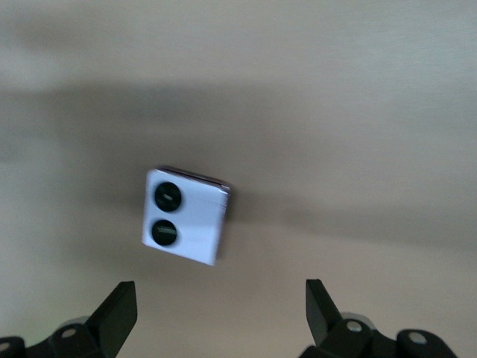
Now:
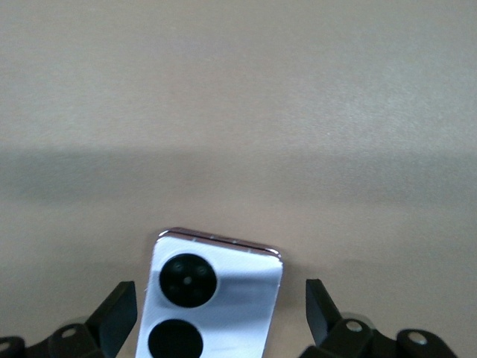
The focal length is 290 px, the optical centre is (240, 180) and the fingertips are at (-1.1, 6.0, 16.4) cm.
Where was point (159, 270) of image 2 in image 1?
[152, 190]
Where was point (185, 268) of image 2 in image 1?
[166, 190]
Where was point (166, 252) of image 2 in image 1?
[154, 180]
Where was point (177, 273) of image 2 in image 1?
[162, 192]
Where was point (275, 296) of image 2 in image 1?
[219, 212]
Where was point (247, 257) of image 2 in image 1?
[203, 186]
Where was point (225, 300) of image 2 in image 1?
[189, 210]
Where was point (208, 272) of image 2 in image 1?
[180, 193]
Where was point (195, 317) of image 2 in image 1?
[173, 219]
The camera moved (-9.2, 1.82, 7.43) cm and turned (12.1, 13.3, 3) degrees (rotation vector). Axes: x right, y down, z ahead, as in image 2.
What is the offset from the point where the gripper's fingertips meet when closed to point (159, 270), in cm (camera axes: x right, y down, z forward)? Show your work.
In image 1: (152, 190)
Lens distortion: small
With the camera's turn undone = (152, 190) rotated by (-12.1, -13.3, -3) degrees = (69, 265)
Disparity in x = 69 − 159 = -90 px
Pixels from centre = 69 − 240 = -171 px
Depth = (focal length × move right − pixels from centre × move ahead) ÷ disparity = (290 × (-9.2) − (-171) × 7.43) ÷ (-90) = (-2668 − (-1270.53)) ÷ (-90) = -1397.47 ÷ (-90) = 15.5 cm
Right of the camera = (x − centre x) × depth ÷ focal length = (159 − 240) × 15.5 ÷ 290 = -4.3 cm
Down from the camera = (y − centre y) × depth ÷ focal length = (270 − 180) × 15.5 ÷ 290 = 4.8 cm
Offset = (right, down, depth) − fingertips = (-4.3, 4.8, 15.5) − (-1.1, 6.0, 16.4) = (-3.2, -1.2, -0.9) cm
Between the fingers? maybe
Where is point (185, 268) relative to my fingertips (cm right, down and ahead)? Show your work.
In image 1: (166, 190)
Lens distortion: small
With the camera's turn undone = (166, 190) rotated by (-12.1, -13.3, -3) degrees = (87, 263)
Disparity in x = 87 − 185 = -98 px
Pixels from centre = 87 − 240 = -153 px
Depth = (focal length × move right − pixels from centre × move ahead) ÷ disparity = (290 × (-9.2) − (-153) × 7.43) ÷ (-98) = (-2668 − (-1136.79)) ÷ (-98) = -1531.21 ÷ (-98) = 15.6 cm
Right of the camera = (x − centre x) × depth ÷ focal length = (185 − 240) × 15.6 ÷ 290 = -3.0 cm
Down from the camera = (y − centre y) × depth ÷ focal length = (268 − 180) × 15.6 ÷ 290 = 4.7 cm
Offset = (right, down, depth) − fingertips = (-3.0, 4.7, 15.6) − (-1.1, 6.0, 16.4) = (-1.9, -1.3, -0.8) cm
Between the fingers? maybe
